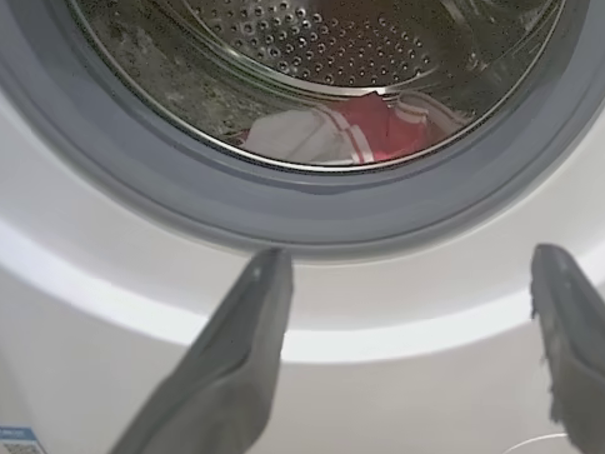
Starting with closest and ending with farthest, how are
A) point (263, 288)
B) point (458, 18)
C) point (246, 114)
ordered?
1. point (263, 288)
2. point (458, 18)
3. point (246, 114)

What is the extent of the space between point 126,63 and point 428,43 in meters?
0.190

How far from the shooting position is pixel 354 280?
0.415m

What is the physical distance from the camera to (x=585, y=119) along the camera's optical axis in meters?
0.309

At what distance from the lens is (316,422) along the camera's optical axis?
1.616ft

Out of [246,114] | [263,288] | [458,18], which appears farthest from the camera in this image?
[246,114]

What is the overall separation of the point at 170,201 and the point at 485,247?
0.195m

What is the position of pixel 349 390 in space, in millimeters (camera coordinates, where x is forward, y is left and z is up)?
(461, -35, -122)

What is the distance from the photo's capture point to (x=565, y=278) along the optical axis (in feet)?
0.295

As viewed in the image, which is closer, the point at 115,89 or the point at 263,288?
the point at 263,288

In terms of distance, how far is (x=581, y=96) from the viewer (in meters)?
0.298

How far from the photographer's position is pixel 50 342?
458 millimetres

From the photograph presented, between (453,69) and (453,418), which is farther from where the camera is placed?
(453,418)

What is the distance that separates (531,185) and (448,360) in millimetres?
147

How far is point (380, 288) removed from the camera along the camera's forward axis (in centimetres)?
41.5

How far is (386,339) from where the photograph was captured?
0.433 m

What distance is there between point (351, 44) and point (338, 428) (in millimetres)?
298

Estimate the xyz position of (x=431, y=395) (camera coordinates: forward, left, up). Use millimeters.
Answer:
(455, -96, -127)

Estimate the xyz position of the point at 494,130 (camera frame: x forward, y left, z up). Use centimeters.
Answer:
(34.0, -11.0, 5.5)

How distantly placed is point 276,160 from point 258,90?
0.049m

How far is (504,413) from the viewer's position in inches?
18.10

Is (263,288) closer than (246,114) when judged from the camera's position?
Yes
